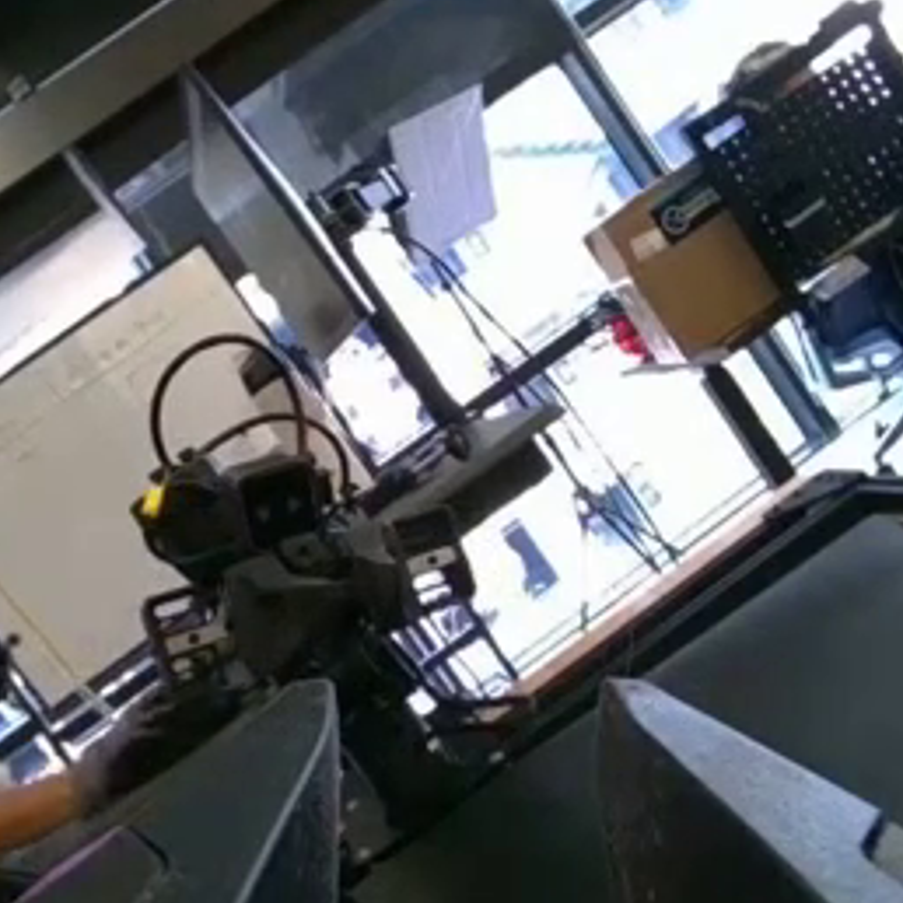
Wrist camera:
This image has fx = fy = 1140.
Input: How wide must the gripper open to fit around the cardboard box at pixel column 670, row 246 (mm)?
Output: I'd estimate 275 mm.
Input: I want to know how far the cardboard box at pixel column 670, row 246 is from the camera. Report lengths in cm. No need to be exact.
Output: Approximately 238 cm.
